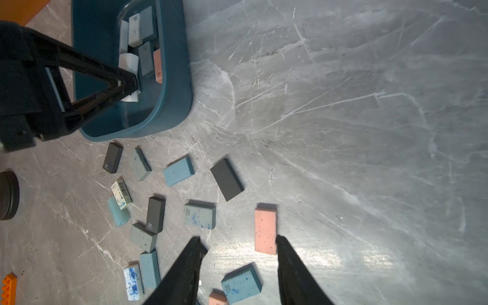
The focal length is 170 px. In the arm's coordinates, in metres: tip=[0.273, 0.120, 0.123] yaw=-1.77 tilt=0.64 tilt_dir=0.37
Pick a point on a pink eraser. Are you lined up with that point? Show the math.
Pink eraser: pixel (266, 229)
Where the gripper would land if lowered vertically: (275, 201)
Error right in the picture ~ -0.009 m
Error up in the picture ~ -0.027 m
Picture right, in the arm's axes = (cos(yaw), sin(yaw)) = (cos(-1.77), sin(-1.77)) = (-0.198, -0.980)
Picture up, in the arm's axes = (-sin(yaw), cos(yaw)) = (0.980, -0.198)
Move = error right * picture right + error up * picture up = -0.009 * (-0.198, -0.980) + (-0.027) * (0.980, -0.198) = (-0.025, 0.014) m
Target = tip + move = (0.273, 0.120) + (-0.025, 0.014) = (0.248, 0.134) m
Distance to move = sqrt((-0.025)**2 + 0.014**2) = 0.029 m
Lined up (within 0.02 m)? 0.029 >= 0.02, so no
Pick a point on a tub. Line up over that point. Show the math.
Tub: pixel (174, 79)
Where the gripper would land if lowered vertically: (275, 201)
Error right in the picture ~ -0.105 m
Error up in the picture ~ 0.131 m
Picture right, in the arm's axes = (cos(yaw), sin(yaw)) = (cos(-1.77), sin(-1.77)) = (-0.198, -0.980)
Picture up, in the arm's axes = (-sin(yaw), cos(yaw)) = (0.980, -0.198)
Move = error right * picture right + error up * picture up = -0.105 * (-0.198, -0.980) + 0.131 * (0.980, -0.198) = (0.149, 0.077) m
Target = tip + move = (0.273, 0.120) + (0.149, 0.077) = (0.422, 0.197) m
Distance to move = sqrt(0.149**2 + 0.077**2) = 0.168 m
Already lined up (within 0.02 m)? 0.168 >= 0.02, so no
